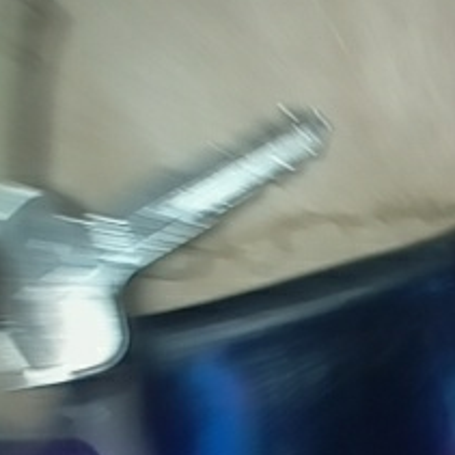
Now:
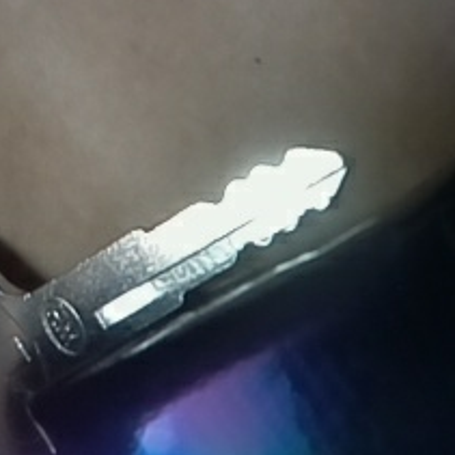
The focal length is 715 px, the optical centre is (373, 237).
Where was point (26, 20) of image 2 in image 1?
[132, 47]
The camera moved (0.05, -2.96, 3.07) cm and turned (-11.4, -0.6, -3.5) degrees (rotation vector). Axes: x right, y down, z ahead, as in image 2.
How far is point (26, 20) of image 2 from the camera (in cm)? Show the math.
In image 1: (132, 47)
Lens distortion: too large to triangulate
Depth ≈ 6.5 cm
